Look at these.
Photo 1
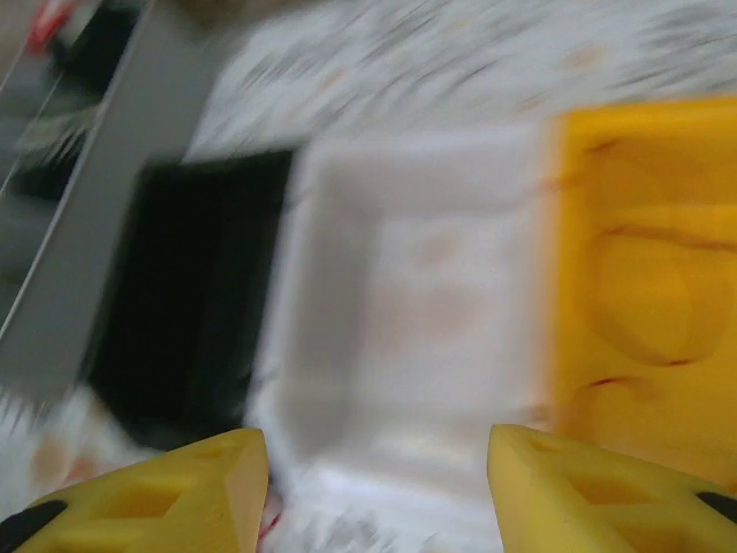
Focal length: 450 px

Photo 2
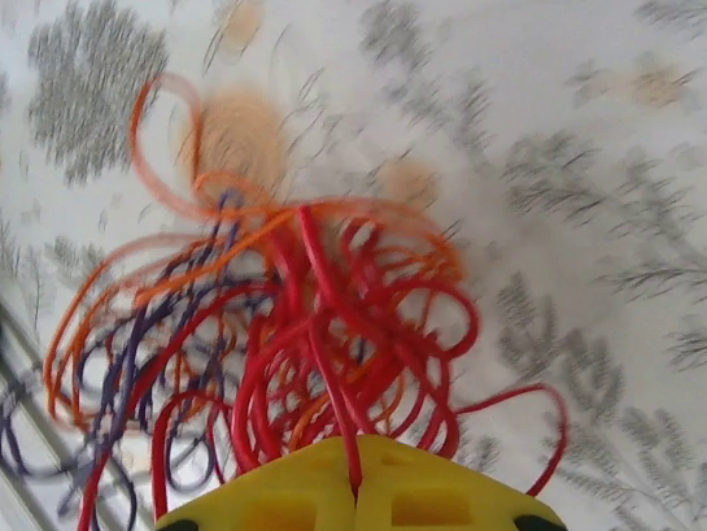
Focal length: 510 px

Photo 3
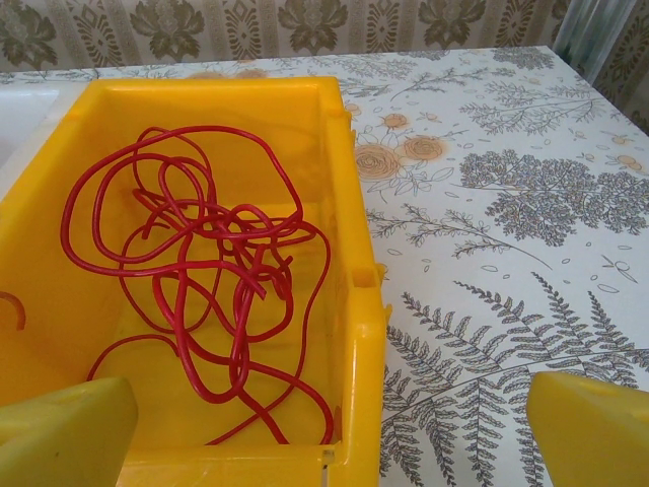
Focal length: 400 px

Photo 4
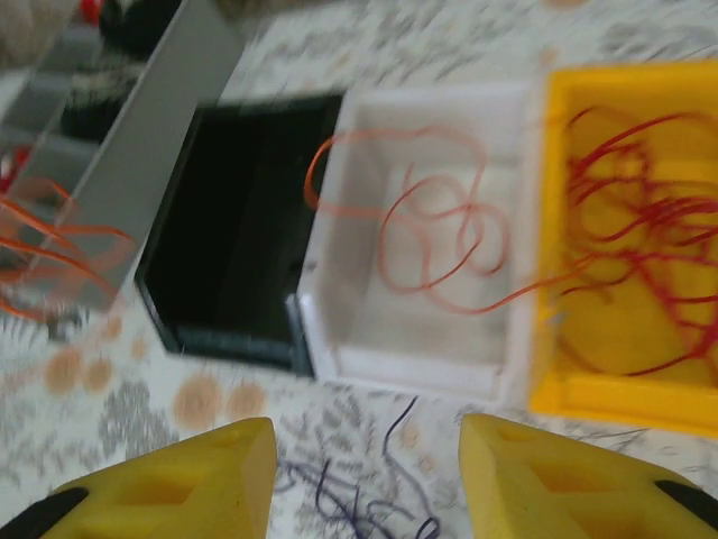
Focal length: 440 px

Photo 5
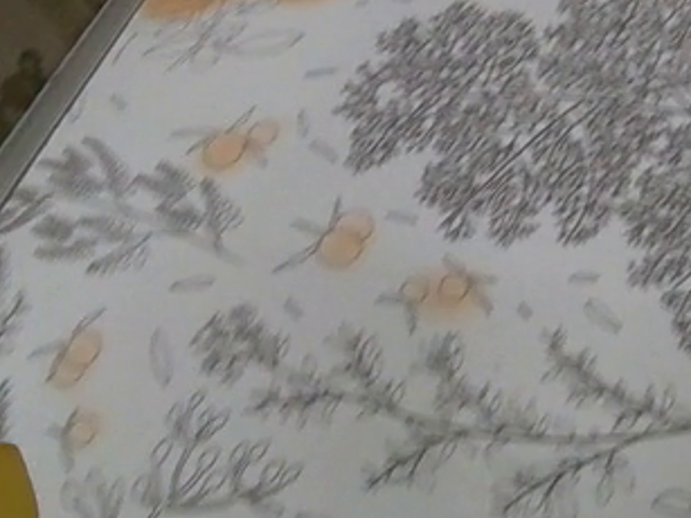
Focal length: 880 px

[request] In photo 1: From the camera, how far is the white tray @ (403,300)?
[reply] Approximately 0.272 m.
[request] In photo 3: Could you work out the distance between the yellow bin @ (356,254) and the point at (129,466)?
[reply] Around 0.088 m, point to point.
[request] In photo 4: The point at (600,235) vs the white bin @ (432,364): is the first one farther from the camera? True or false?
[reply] true
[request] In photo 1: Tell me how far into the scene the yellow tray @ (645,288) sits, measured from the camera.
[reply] It's about 0.221 m away.
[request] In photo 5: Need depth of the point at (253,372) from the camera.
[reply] Somewhere near 0.201 m.
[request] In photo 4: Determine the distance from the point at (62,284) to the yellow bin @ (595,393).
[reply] I'd say 0.374 m.
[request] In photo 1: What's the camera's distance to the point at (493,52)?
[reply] Maybe 0.300 m.
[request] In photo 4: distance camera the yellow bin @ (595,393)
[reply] 0.208 m, roughly.
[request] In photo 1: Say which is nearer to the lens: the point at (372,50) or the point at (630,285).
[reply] the point at (630,285)
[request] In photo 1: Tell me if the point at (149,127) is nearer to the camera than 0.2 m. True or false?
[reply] false
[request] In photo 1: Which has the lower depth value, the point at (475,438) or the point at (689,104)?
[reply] I'd say the point at (689,104).
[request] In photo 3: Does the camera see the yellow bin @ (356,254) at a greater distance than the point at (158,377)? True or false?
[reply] false
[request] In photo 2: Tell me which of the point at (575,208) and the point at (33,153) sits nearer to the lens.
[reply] The closer one is the point at (575,208).
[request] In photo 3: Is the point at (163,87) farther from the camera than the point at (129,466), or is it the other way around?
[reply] I'd go with the point at (163,87).
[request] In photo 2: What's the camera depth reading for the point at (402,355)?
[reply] Close to 0.137 m.
